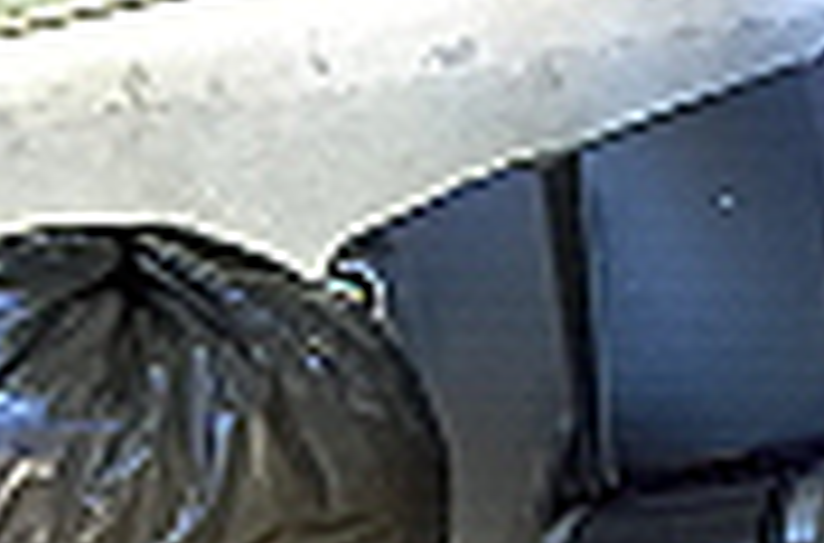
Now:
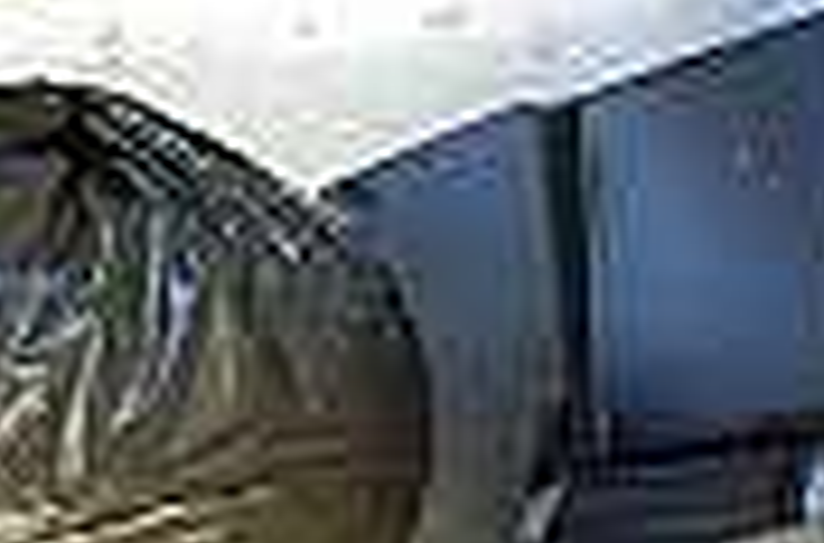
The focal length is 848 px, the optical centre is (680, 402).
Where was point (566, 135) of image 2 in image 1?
[566, 188]
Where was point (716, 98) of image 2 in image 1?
[703, 147]
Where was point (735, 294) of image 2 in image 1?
[725, 330]
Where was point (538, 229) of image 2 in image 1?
[543, 274]
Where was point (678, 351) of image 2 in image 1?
[676, 381]
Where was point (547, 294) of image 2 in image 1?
[555, 334]
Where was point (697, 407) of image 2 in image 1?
[696, 432]
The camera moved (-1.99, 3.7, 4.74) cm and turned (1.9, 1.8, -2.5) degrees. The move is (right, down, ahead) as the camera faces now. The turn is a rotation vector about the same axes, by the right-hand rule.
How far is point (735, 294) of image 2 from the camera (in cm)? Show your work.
Match in image 1: (725, 330)
Lens distortion: small
With the camera's turn undone = (725, 330) rotated by (-1.9, -1.8, 2.5) degrees = (701, 360)
Parallax in y = 360 - 294 = 66 px
Pixels from centre = 360 - 402 = -42 px
Depth = (focal length · move down - pixels from centre · move ahead) / parallax = (848 · 3.7 - (-42) · 4.74) / 66 = (3137.6 - (-199.08)) / 66 = 3336.68 / 66 = 50.6 cm
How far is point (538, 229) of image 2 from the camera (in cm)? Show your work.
Match in image 1: (543, 274)
Lens distortion: small
With the camera's turn undone = (543, 274) rotated by (-1.9, -1.8, 2.5) degrees = (521, 296)
Parallax in y = 296 - 229 = 67 px
Pixels from centre = 296 - 402 = -106 px
Depth = (focal length · move down - pixels from centre · move ahead) / parallax = (848 · 3.7 - (-106) · 4.74) / 67 = (3137.6 - (-502.44)) / 67 = 3640.04 / 67 = 54.3 cm
